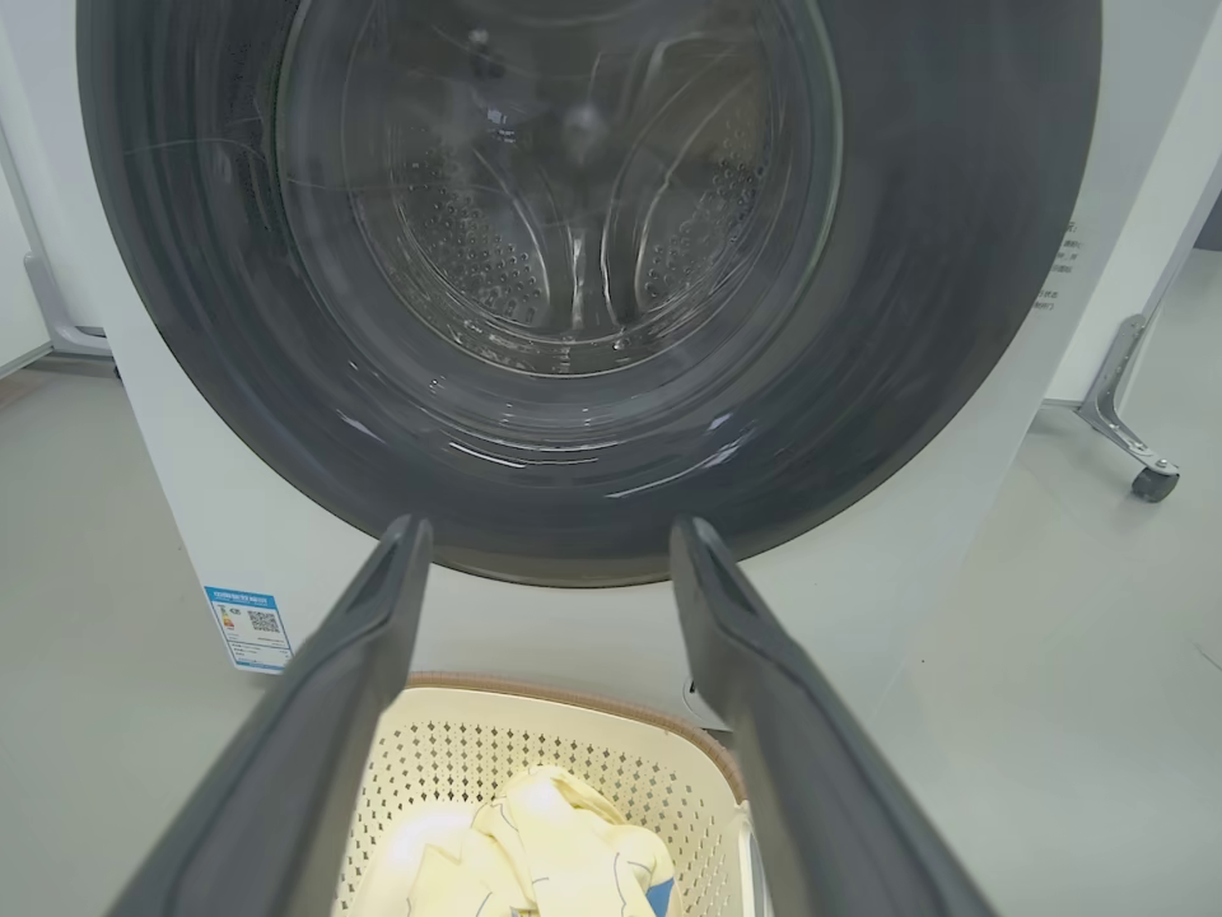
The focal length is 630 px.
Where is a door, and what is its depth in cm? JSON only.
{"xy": [946, 255], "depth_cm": 28.8}
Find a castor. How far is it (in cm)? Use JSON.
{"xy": [1158, 487], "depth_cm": 90.0}
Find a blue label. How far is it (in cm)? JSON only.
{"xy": [248, 623], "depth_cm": 54.7}
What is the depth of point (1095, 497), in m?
0.919
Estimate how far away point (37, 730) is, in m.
0.564
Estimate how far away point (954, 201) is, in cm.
27.8
